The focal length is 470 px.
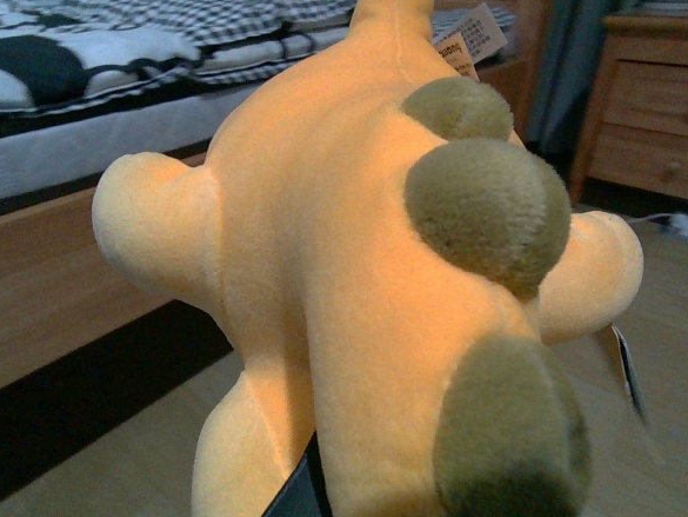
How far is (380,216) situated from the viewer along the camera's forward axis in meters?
0.065

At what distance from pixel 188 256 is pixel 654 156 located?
64.72 inches

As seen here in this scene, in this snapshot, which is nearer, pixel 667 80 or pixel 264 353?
pixel 264 353

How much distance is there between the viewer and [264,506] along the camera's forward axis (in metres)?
0.096

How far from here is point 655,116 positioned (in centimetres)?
137.1

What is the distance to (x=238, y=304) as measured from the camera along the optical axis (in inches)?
4.47

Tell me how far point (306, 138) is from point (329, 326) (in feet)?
0.164

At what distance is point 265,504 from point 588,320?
0.099 metres

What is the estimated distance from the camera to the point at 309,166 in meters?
0.090

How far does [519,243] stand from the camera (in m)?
0.055

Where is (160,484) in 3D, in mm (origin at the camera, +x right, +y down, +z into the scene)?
(-266, 328, 674)

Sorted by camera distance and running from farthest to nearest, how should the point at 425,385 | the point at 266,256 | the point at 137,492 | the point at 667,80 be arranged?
the point at 667,80
the point at 137,492
the point at 266,256
the point at 425,385

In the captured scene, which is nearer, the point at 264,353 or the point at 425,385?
the point at 425,385

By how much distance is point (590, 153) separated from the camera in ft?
4.999

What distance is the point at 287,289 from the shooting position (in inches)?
3.89

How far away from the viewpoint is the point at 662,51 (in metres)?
1.301

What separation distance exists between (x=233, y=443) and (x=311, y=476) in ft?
0.153

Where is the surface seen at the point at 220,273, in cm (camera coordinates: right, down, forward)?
(-3.1, 0.4, 11.6)

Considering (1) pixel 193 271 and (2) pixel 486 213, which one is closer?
(2) pixel 486 213

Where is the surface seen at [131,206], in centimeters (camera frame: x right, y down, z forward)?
(-5.8, -1.4, 12.7)

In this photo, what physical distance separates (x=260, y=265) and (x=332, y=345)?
0.147 ft

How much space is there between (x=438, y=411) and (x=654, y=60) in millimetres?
1646

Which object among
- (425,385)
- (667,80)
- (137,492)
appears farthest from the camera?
(667,80)
